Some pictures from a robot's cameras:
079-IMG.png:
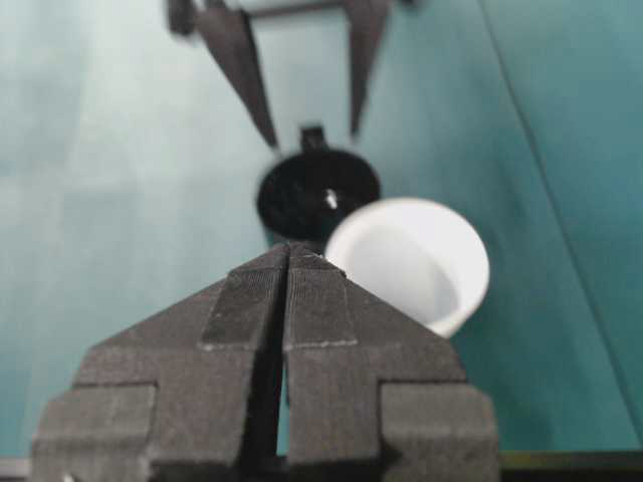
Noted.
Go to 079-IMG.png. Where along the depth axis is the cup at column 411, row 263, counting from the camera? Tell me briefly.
37.5 cm.

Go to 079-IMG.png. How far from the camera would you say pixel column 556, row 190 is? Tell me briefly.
It's roughly 42.9 cm from the lens.

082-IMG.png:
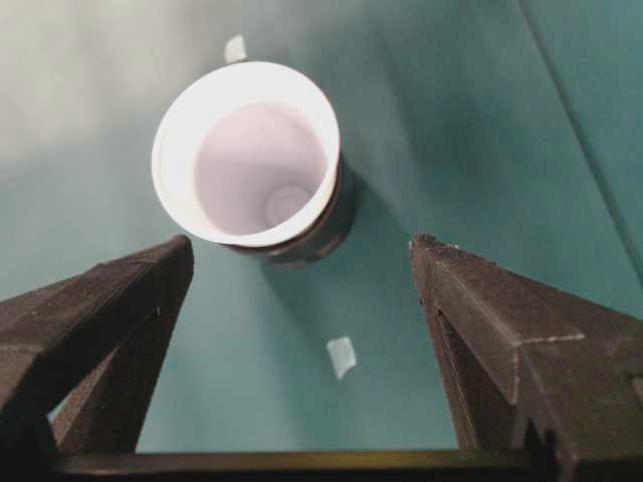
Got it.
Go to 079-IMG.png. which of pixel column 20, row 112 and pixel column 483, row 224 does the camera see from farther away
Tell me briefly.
Pixel column 20, row 112 is the farther one.

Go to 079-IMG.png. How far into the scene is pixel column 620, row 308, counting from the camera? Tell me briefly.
It's roughly 37.6 cm from the lens.

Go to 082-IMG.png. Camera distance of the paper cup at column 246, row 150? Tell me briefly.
Around 32.2 cm.

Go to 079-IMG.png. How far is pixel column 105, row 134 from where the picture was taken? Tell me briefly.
Estimated at 50.9 cm.

